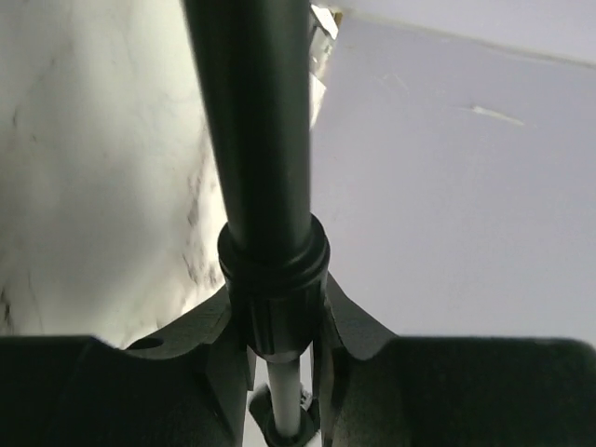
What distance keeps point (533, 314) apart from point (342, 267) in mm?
130

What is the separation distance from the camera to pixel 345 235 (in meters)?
0.272

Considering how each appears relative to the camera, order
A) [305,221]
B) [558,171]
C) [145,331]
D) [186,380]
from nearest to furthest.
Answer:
[186,380], [305,221], [145,331], [558,171]

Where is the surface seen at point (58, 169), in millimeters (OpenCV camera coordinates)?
(-60, -14, 90)

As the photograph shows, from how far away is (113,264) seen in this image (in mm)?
119

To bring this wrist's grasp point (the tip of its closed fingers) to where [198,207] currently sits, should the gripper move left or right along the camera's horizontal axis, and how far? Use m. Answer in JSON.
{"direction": "left", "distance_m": 0.036}

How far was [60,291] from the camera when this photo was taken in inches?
4.09

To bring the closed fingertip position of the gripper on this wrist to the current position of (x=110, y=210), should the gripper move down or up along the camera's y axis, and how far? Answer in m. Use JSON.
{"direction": "up", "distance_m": 0.024}

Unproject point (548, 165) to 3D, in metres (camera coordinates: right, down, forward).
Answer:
(0.155, -0.039, 0.226)

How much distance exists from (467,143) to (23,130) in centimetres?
23.7

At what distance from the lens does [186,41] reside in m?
0.112

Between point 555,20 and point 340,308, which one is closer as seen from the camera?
point 340,308

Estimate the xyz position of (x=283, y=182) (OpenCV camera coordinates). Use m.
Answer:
(-0.003, -0.008, 0.069)

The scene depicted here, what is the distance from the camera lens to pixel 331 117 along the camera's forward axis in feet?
0.875

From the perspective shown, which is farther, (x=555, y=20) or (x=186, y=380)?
(x=555, y=20)

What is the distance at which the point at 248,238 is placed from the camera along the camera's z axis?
8.0 cm

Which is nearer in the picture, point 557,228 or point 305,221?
point 305,221

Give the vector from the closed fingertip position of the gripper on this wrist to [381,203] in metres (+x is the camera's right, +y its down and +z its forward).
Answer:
(0.064, -0.036, 0.113)

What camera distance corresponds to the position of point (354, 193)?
26.7 centimetres

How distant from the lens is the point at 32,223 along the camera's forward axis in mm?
89

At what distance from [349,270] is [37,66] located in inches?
8.94

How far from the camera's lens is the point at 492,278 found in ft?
0.799

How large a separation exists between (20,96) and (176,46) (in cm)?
4.8

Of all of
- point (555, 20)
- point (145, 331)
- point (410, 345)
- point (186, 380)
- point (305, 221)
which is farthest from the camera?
point (555, 20)

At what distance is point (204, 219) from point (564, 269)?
22.3cm

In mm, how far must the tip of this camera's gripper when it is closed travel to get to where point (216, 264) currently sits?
54
